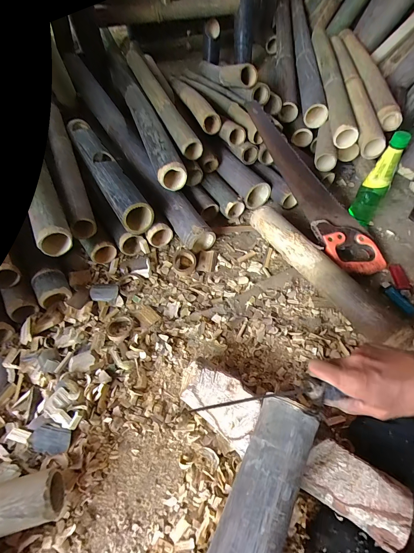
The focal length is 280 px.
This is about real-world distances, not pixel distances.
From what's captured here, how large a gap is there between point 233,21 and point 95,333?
1.283 meters

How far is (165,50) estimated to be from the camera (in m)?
1.329

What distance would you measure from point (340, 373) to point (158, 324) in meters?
0.334

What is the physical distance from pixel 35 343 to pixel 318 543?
1.791ft

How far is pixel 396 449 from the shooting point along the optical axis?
0.397 metres

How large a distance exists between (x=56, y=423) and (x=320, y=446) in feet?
1.306

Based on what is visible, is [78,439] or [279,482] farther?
[78,439]

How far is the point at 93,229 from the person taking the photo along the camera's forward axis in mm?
599

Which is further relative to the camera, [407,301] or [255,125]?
[255,125]

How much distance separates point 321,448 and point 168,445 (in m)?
0.229

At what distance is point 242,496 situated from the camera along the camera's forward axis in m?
0.314

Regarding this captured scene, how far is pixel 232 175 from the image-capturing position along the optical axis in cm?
71.3

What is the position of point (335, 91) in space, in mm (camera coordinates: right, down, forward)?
(354, -509, 762)

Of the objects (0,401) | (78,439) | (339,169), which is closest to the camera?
(78,439)

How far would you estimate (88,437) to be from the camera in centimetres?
42.9

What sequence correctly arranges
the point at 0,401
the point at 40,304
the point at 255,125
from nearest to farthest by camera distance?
the point at 0,401 → the point at 40,304 → the point at 255,125

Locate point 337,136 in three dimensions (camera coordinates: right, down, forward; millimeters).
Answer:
(316, -339, 671)

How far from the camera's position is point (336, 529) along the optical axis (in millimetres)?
351

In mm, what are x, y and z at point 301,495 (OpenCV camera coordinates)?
(133, 308, 388)

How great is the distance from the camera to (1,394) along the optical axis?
1.611 feet

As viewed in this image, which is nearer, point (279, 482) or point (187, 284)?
point (279, 482)

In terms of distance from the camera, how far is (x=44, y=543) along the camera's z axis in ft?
1.217

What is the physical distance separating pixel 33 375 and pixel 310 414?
47.0 cm
